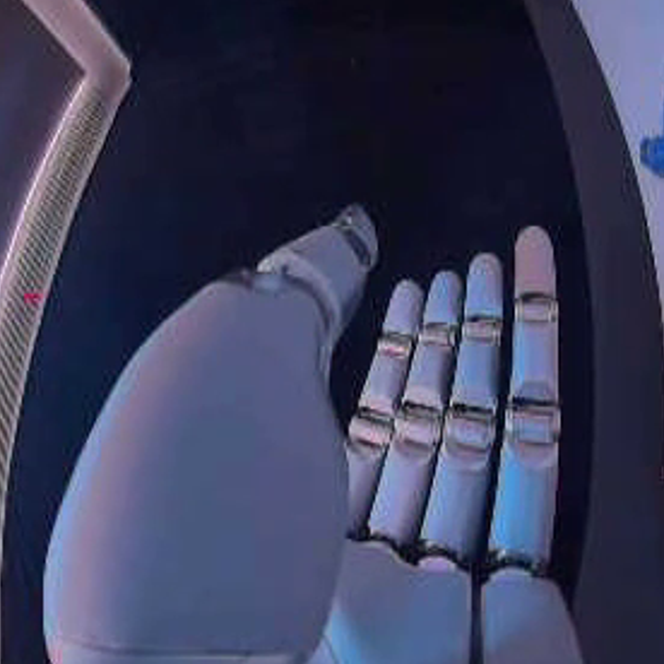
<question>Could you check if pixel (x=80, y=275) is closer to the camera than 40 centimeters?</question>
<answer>Nope.</answer>
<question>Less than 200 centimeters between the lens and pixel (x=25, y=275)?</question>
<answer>Yep.</answer>
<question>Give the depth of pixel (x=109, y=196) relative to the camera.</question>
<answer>100.8 centimeters.</answer>
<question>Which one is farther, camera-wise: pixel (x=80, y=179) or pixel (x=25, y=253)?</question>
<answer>Pixel (x=80, y=179).</answer>
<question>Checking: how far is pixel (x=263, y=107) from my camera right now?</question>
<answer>89.7 centimeters.</answer>
